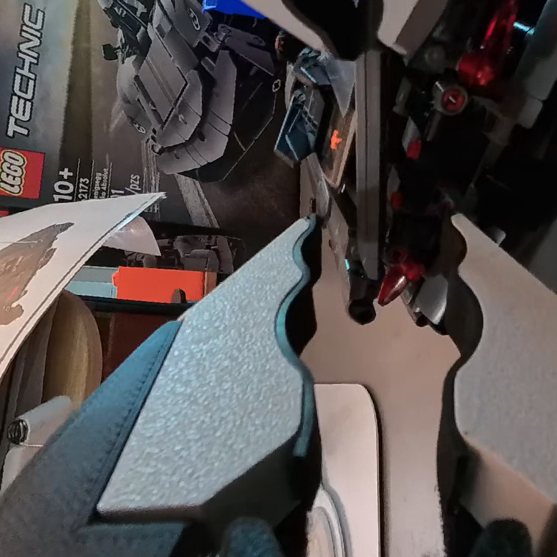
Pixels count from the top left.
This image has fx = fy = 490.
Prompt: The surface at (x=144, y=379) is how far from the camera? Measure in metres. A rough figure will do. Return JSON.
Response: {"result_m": 0.09}

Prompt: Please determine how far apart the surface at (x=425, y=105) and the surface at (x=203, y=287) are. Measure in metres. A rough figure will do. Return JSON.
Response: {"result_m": 1.69}

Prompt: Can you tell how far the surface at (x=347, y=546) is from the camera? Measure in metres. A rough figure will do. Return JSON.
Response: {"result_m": 0.31}

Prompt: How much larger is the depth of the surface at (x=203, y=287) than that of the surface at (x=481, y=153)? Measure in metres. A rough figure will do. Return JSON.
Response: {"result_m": 1.66}

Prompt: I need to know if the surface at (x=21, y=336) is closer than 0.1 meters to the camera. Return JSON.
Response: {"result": false}

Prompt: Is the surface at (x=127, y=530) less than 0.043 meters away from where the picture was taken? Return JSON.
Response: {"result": false}

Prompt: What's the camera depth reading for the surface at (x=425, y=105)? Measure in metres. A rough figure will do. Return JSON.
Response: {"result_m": 0.12}

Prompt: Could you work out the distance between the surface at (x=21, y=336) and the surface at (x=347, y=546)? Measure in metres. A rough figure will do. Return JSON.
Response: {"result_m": 0.22}

